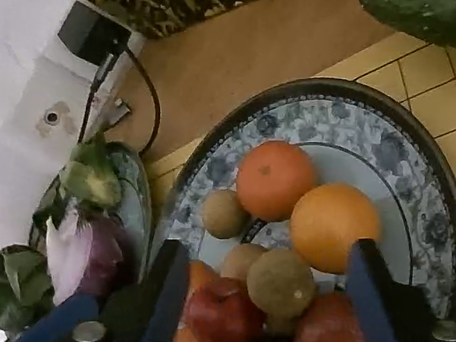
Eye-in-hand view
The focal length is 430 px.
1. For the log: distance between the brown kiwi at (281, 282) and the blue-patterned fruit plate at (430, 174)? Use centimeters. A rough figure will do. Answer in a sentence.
The vector from the brown kiwi to the blue-patterned fruit plate has a length of 6 centimetres.
